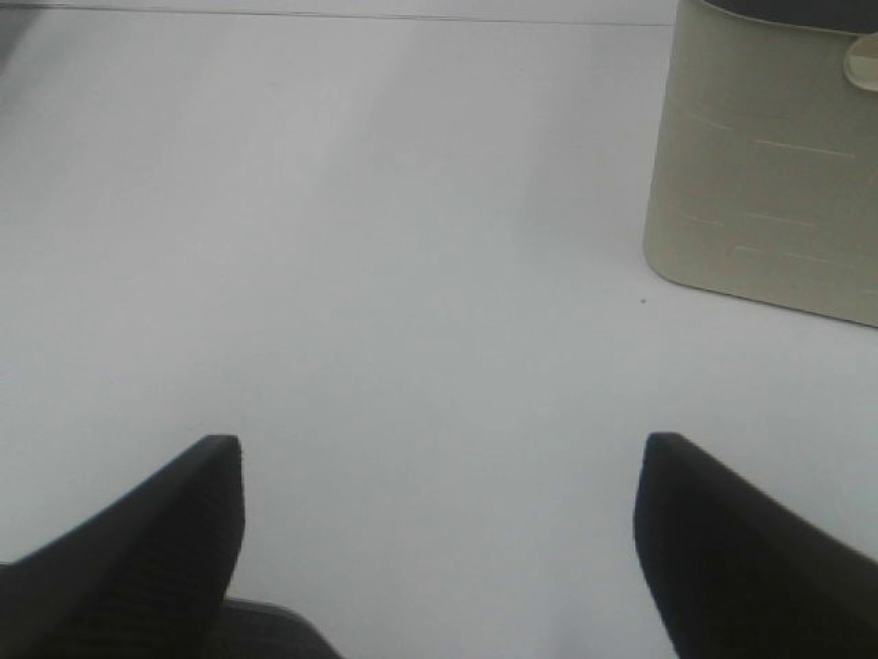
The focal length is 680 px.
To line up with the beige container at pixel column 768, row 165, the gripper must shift right.
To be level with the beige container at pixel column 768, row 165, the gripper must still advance 0.252 meters.
